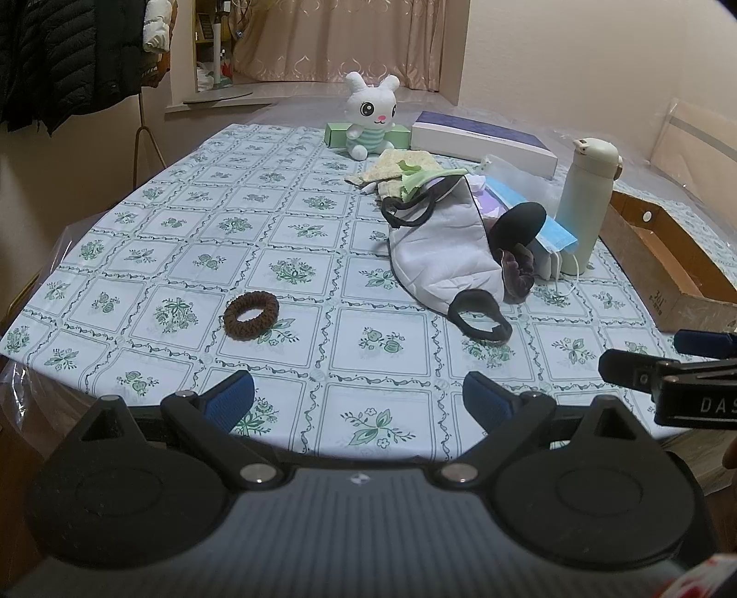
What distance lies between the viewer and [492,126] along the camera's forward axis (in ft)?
2.723

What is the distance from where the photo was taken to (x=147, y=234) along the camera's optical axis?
1.338 feet

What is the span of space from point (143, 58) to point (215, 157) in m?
0.607

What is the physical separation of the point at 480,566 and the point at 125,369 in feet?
1.012

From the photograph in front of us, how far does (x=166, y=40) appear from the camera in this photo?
0.761 meters

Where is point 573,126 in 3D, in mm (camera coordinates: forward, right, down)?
(1320, 1057, -816)

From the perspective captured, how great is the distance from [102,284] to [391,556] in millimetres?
422

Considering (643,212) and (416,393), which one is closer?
(416,393)

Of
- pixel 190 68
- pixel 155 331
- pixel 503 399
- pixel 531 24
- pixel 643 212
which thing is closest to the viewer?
pixel 503 399

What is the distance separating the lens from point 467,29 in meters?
1.128

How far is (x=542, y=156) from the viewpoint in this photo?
2.198ft

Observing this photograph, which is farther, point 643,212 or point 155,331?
point 643,212

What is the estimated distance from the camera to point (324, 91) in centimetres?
156.9

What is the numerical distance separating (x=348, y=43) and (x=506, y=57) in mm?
1077

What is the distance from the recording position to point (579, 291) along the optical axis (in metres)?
0.373

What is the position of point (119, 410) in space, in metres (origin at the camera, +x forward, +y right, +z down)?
(0.075, -0.067, 0.033)

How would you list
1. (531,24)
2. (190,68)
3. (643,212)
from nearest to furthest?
(643,212) < (531,24) < (190,68)

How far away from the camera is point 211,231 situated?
1.380 ft

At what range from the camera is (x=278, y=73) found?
6.305ft

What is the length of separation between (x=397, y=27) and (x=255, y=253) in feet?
6.873

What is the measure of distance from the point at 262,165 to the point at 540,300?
0.531 metres

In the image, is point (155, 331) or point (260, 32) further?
point (260, 32)

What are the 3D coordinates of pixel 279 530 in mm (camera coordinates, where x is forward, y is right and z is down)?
(45, -13, 39)
